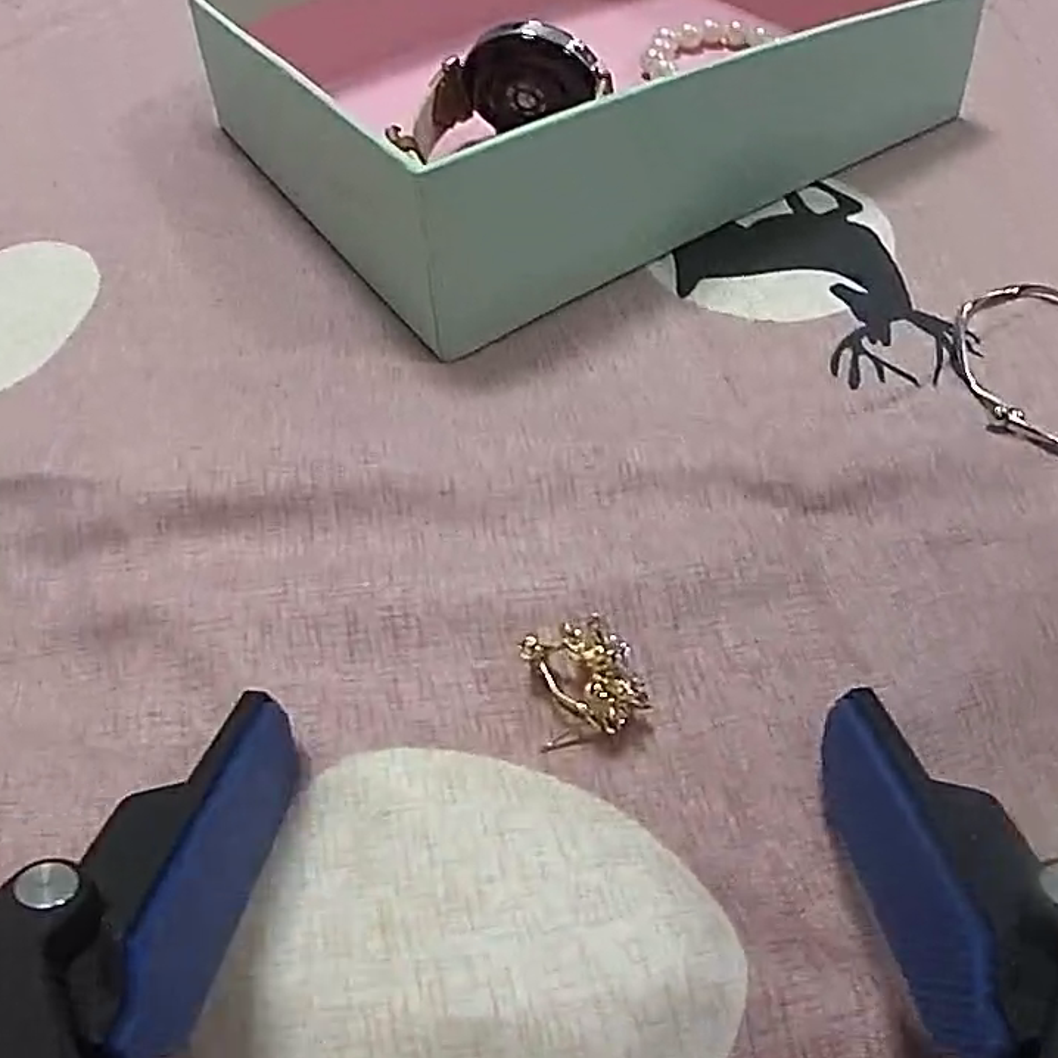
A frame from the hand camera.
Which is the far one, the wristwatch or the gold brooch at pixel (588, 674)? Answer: My answer is the wristwatch.
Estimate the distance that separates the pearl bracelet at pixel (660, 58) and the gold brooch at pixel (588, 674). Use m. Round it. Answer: My estimate is 0.22 metres.
